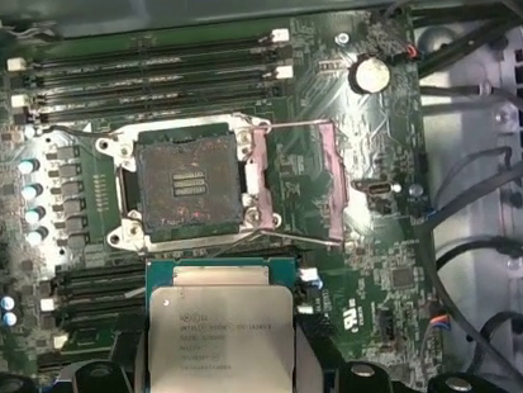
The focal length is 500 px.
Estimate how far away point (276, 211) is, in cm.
30.1
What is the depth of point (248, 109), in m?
0.30
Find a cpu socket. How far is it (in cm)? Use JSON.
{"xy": [190, 184], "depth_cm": 29.5}
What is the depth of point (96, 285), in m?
0.30
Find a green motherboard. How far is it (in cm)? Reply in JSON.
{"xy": [19, 124], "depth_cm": 29.5}
